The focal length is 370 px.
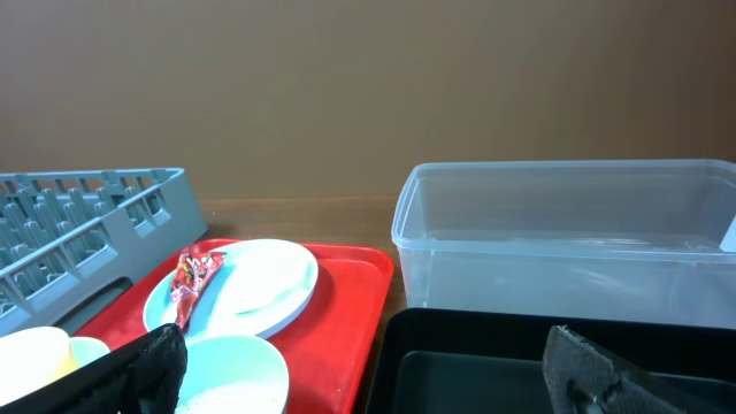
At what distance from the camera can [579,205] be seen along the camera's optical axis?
1.359 ft

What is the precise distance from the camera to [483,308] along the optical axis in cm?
30.8

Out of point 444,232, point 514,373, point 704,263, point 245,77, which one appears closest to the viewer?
point 704,263

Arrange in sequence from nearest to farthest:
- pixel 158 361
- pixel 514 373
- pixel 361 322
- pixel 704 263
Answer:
pixel 158 361 → pixel 704 263 → pixel 514 373 → pixel 361 322

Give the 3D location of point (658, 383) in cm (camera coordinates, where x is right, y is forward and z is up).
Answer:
(5.1, 6.4, -3.1)

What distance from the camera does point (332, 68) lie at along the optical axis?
1.833 feet

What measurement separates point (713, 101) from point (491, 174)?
346 millimetres

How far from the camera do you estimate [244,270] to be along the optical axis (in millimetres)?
454

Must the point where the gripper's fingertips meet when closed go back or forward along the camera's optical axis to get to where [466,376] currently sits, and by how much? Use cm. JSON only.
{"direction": "forward", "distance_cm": 20.1}

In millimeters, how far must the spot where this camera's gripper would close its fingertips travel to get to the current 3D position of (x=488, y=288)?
224

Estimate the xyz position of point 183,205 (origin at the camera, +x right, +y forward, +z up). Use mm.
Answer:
(-261, 535, 1)

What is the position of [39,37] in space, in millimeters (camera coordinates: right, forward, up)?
(-540, 615, 281)

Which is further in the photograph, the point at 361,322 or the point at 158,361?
the point at 361,322

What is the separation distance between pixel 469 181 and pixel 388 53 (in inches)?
9.25

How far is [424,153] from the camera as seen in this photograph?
596mm

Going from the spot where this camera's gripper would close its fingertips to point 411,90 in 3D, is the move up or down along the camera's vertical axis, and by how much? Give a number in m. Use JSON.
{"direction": "up", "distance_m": 0.207}

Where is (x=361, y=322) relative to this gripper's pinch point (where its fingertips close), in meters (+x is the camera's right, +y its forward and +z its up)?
(-0.003, 0.268, -0.078)

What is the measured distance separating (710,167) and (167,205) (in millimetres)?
629

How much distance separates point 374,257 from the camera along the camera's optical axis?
448 millimetres

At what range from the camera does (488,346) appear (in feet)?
1.013

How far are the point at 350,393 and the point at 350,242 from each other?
24.8 cm

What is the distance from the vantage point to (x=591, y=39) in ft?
1.591

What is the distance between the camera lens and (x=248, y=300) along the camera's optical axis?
402mm

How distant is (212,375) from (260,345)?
5.1 cm

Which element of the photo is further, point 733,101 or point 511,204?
point 733,101

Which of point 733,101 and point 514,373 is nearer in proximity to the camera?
point 514,373

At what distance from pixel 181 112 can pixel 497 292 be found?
58.7cm
